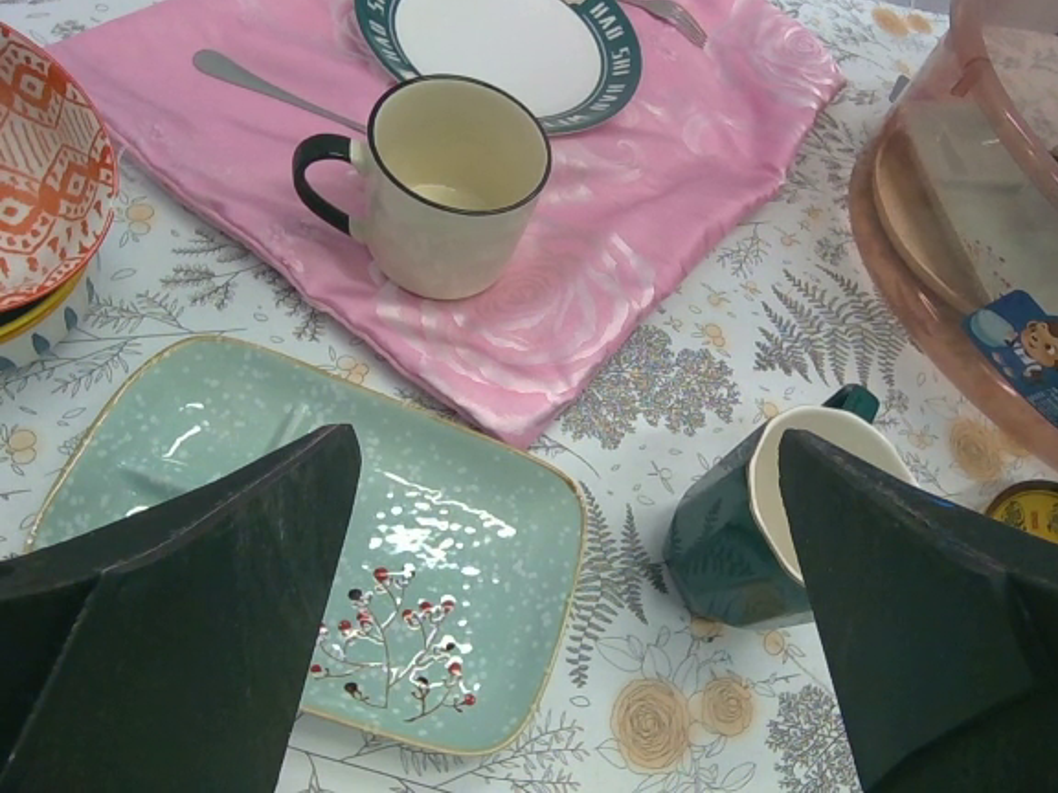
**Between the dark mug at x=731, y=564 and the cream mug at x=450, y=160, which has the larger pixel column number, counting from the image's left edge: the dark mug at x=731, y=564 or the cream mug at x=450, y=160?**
the dark mug

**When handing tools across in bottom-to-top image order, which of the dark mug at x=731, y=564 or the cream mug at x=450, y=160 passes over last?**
the cream mug

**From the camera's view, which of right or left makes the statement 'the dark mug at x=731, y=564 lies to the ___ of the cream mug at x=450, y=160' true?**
right

